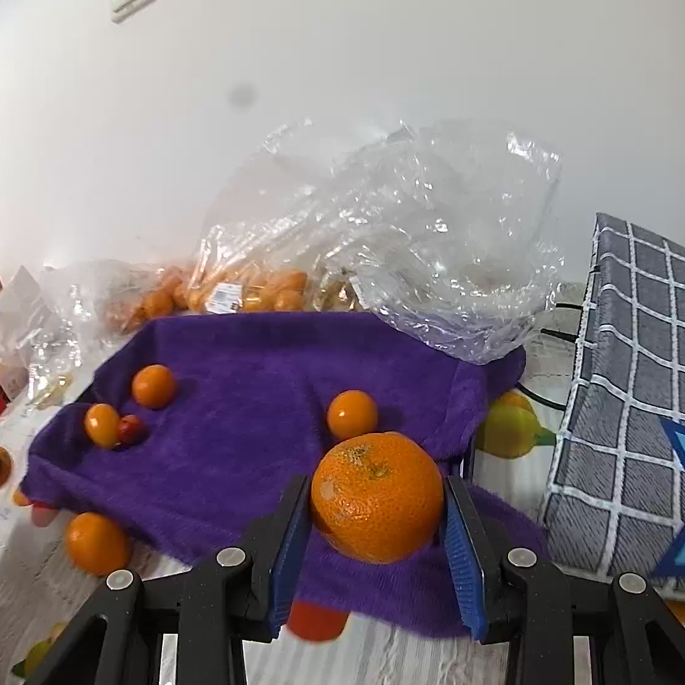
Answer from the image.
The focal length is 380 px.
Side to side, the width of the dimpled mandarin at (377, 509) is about 39mm.
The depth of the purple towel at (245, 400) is 287mm.
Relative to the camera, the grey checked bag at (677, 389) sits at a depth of 205mm.
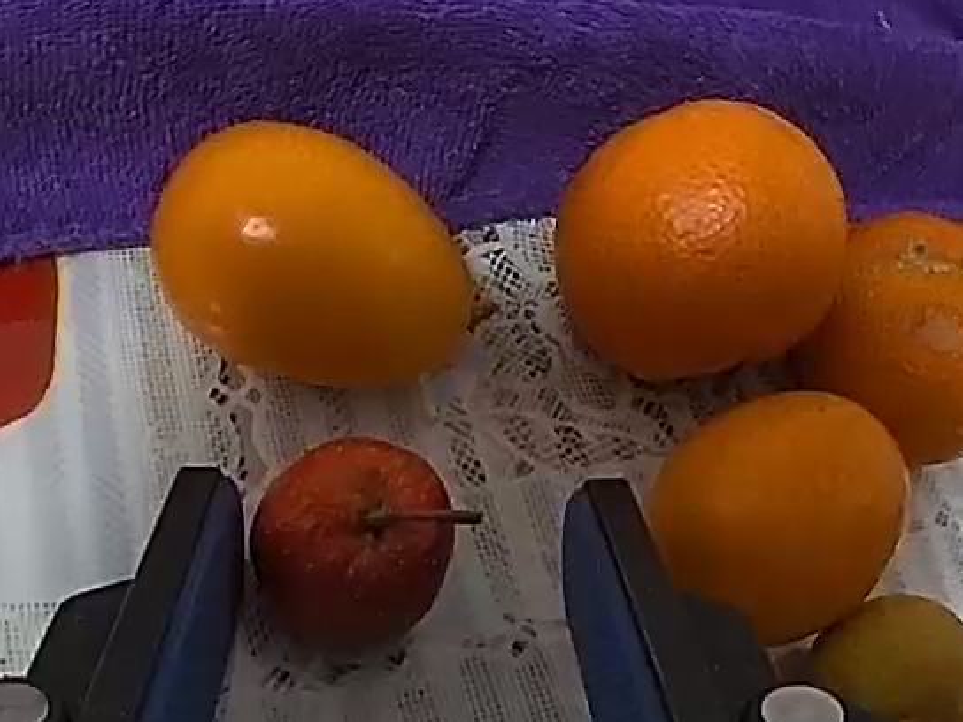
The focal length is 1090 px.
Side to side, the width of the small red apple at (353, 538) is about 22mm.
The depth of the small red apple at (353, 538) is 112mm.
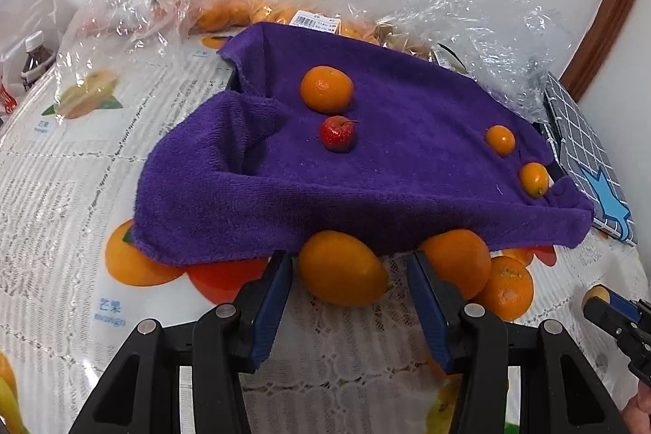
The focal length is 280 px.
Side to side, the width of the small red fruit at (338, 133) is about 24mm.
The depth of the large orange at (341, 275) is 109mm.
